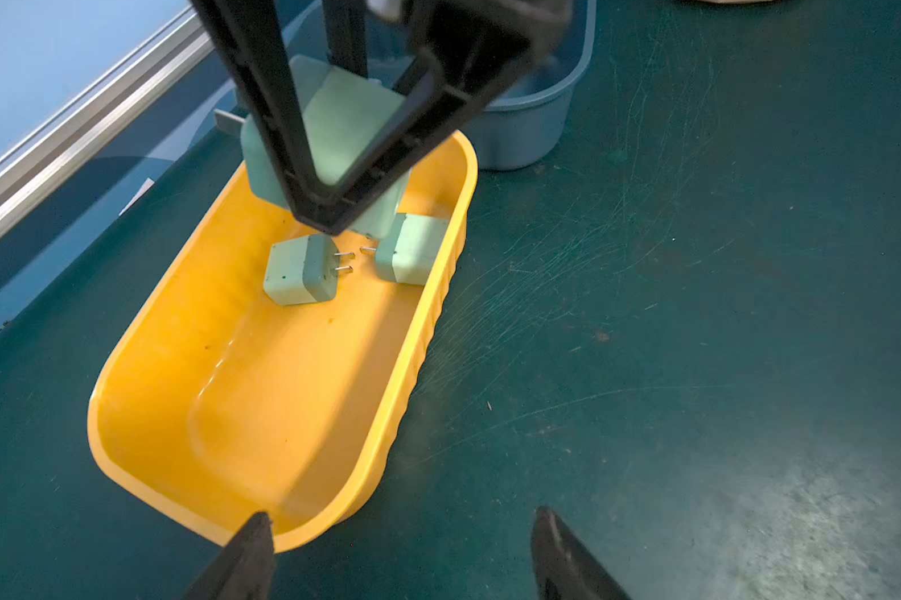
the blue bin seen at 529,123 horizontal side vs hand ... right
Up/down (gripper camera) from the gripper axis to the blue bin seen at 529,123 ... up
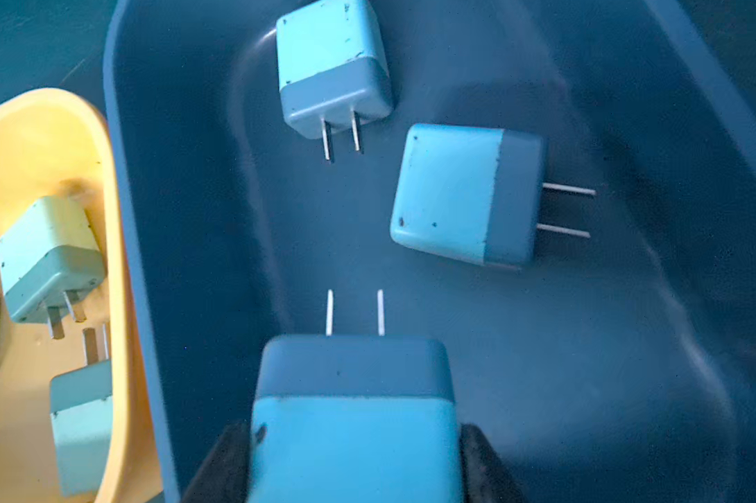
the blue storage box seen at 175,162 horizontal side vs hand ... left
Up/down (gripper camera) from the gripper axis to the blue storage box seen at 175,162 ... up
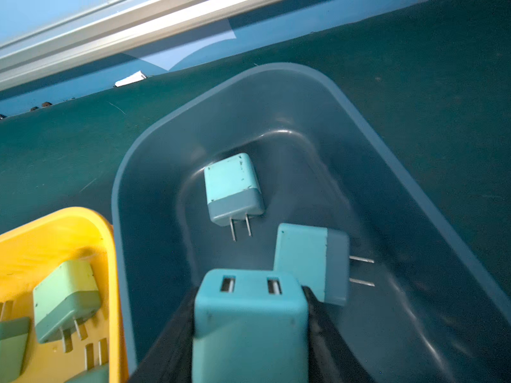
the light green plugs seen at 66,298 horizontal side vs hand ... left
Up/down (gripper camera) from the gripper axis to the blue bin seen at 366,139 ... up
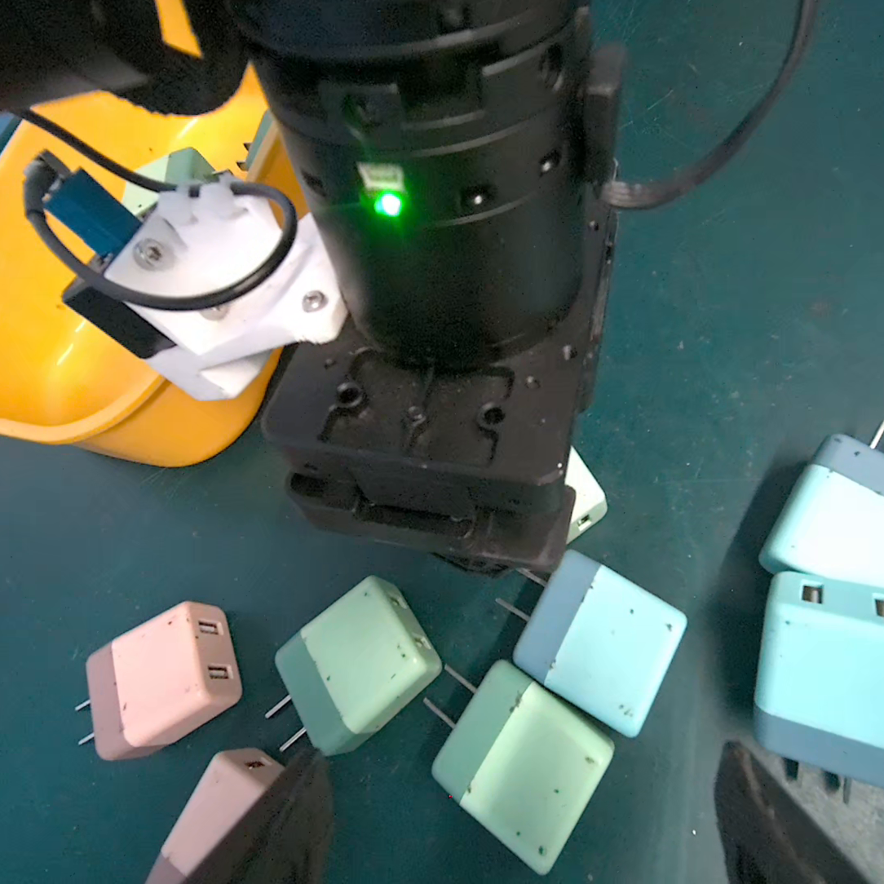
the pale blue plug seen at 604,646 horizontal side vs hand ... right
